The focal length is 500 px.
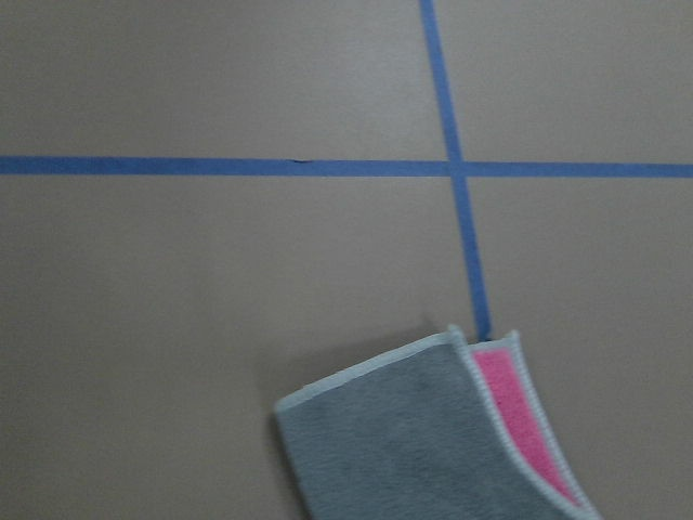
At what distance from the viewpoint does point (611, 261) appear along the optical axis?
32.2cm

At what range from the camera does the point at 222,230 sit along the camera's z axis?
0.275 metres

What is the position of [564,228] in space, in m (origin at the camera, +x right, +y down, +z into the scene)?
(0.139, -0.022, 0.320)

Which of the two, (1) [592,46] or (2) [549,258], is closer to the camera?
(2) [549,258]

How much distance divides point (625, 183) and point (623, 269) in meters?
0.060

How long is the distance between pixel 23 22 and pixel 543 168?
31.8 centimetres

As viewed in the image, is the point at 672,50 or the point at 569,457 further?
the point at 672,50

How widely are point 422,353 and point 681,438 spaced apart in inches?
6.83

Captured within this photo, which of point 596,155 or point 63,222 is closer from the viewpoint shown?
point 63,222

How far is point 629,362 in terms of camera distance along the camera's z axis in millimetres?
308

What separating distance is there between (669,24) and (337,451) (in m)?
0.396

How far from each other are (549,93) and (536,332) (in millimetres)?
164

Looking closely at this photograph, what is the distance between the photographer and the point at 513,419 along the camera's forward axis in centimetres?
27.7

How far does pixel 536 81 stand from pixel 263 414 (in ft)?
0.910

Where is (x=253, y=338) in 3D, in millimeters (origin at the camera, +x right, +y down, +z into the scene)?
(-49, 40, 266)

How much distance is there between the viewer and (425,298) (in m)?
0.290

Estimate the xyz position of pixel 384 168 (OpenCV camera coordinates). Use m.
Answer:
(0.023, -0.057, 0.303)

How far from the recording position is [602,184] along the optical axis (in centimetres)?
33.4

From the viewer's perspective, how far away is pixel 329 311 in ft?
0.910

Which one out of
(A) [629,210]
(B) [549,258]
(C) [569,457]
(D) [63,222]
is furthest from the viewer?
(A) [629,210]

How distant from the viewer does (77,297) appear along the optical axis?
0.830 ft

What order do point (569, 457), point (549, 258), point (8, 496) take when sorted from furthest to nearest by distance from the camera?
point (549, 258)
point (569, 457)
point (8, 496)

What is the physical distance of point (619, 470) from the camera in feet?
0.942
